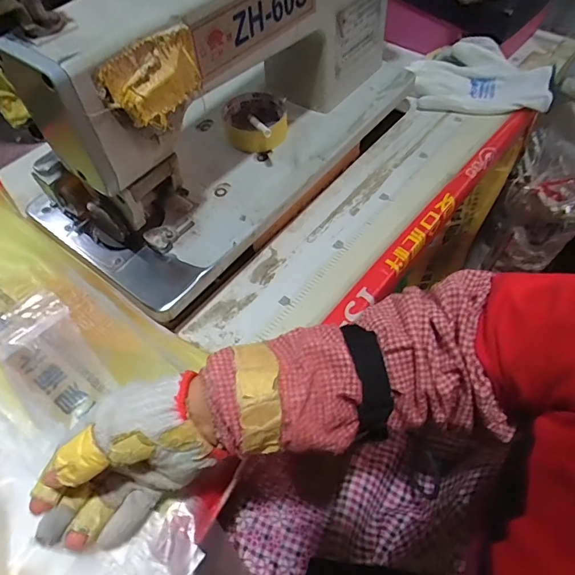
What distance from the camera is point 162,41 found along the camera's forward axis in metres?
0.337

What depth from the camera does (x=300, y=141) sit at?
0.548m

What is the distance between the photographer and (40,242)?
49.4cm

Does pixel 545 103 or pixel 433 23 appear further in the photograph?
pixel 433 23

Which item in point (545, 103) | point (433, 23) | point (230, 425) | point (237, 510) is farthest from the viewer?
point (433, 23)

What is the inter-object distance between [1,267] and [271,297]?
11.68 inches

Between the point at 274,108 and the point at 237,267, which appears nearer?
the point at 237,267

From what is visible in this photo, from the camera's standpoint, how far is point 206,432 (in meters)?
0.295

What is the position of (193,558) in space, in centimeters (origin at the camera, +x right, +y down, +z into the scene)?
(-7.2, 20.8, 33.6)

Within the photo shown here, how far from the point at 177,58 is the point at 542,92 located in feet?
1.780

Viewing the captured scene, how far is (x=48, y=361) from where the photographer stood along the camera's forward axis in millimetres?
416

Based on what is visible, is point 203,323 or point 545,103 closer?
point 203,323

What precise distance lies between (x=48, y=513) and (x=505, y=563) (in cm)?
29.0

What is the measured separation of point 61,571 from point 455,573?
28.4 centimetres

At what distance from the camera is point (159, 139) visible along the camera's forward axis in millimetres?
386

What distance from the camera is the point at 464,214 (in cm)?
80.3

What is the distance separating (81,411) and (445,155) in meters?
0.548

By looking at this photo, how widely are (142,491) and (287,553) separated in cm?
18.9

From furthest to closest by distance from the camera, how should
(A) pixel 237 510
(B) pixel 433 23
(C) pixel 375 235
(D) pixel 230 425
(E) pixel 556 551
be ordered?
(B) pixel 433 23
(C) pixel 375 235
(A) pixel 237 510
(D) pixel 230 425
(E) pixel 556 551

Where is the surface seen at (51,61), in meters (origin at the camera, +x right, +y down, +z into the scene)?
(-0.160, -0.153, 0.297)

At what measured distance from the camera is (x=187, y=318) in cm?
47.2

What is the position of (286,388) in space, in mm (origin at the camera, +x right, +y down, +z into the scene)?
(-1, 67, 292)

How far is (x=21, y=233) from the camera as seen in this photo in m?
0.504
